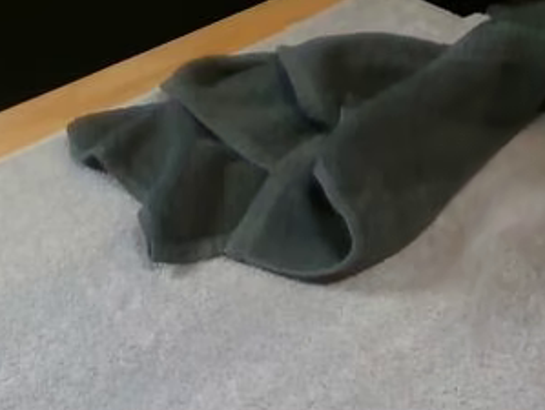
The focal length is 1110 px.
**How far off is the crumpled dark grey-green cloth towel at (358, 137) from whoever took this picture?
A. 105.6 cm
B. 180.0 cm
C. 36.4 cm
D. 62.0 cm**
D.

**Please report the distance between the lens and pixel (123, 254).
A. 62.7 cm
B. 239.8 cm
C. 469.2 cm
D. 122.6 cm**
A.

**Pixel (327, 153) — depth?
A. 61.9 cm
B. 104.1 cm**
A.

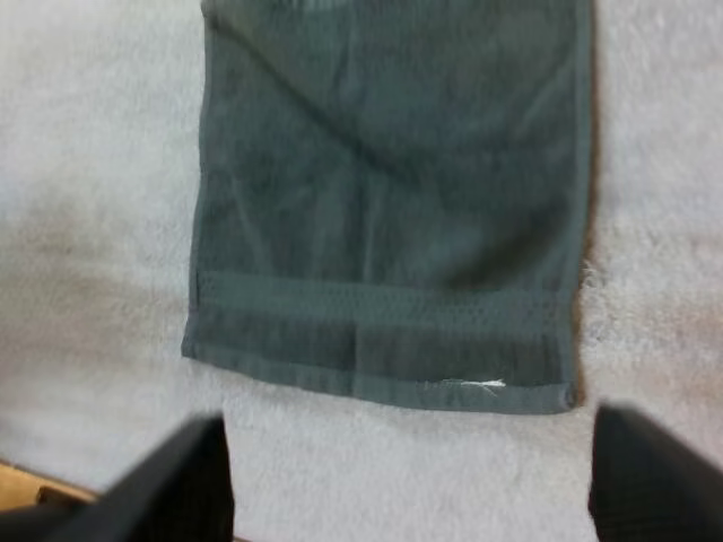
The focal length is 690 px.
**How far off is the towel at (397, 204) from whoever took this picture?
A. 30.2 cm
B. 60.4 cm
C. 42.7 cm
D. 85.5 cm**
C.

**Please report the distance between the lens and pixel (316, 186).
A. 83.6 cm
B. 46.2 cm
C. 25.5 cm**
B.

**Pixel (386, 185) — depth?
A. 43.2 cm
B. 21.9 cm**
A.

